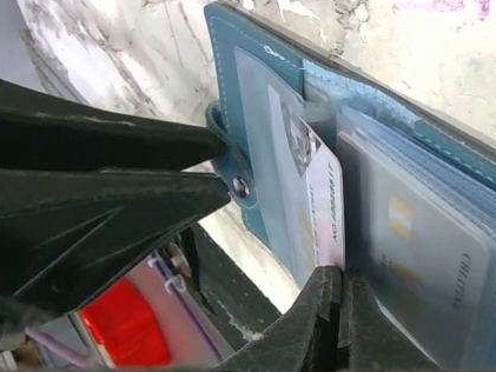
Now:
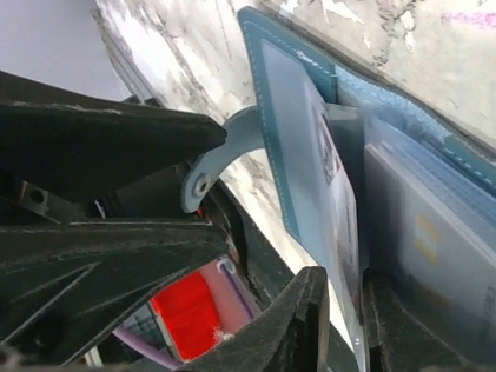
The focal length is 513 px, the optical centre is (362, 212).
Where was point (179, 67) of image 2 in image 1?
[123, 81]
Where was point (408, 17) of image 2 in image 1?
[362, 9]
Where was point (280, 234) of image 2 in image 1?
[236, 240]
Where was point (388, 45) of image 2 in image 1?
[343, 37]
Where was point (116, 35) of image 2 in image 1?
[48, 55]
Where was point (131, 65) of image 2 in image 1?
[65, 84]
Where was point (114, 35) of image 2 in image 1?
[46, 55]
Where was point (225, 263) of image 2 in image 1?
[175, 281]
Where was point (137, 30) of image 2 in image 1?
[74, 47]
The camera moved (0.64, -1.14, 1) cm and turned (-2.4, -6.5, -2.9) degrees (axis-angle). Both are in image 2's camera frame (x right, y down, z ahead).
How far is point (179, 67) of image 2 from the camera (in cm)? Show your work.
Match in image 1: (123, 81)
Lens distortion: small
Corrected for the turn = (123, 81) rotated by (2.4, 6.5, 2.9) degrees = (195, 54)
Shift in x = 195 - 179 = 16 px
Pixels from centre = 195 - 362 = -167 px
Depth = (focal length · move right - pixels from centre · move ahead) / shift = (513 · 0.64 - (-167) · 1) / 16 = (328.32 - (-167)) / 16 = 495.32 / 16 = 31.0 cm
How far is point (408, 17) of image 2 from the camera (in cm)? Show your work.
Match in image 1: (362, 9)
Lens distortion: small
Corrected for the turn = (362, 9) rotated by (2.4, 6.5, 2.9) degrees = (432, -16)
Shift in y = -16 - 17 = -33 px
Pixels from centre = -16 - 212 = -228 px
Depth = (focal length · move down - pixels from centre · move ahead) / shift = (513 · (-1.14) - (-228) · 1) / (-33) = (-584.82 - (-228)) / (-33) = -356.82 / (-33) = 10.8 cm
